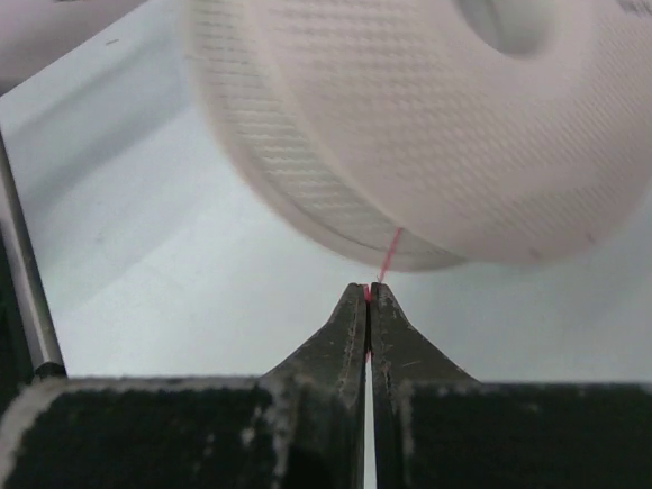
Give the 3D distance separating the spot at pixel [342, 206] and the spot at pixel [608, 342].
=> 5.6 inches
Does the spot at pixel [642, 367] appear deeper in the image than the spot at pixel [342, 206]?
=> Yep
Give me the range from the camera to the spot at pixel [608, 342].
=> 8.1 inches
